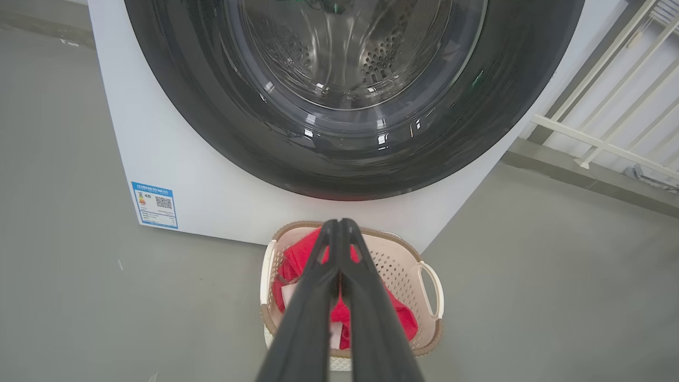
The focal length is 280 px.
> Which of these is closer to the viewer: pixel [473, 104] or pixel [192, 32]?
That would be pixel [192, 32].
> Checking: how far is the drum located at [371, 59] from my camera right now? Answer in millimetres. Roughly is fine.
That's 384 millimeters.
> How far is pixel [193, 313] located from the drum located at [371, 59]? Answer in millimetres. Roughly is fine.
~505 millimeters
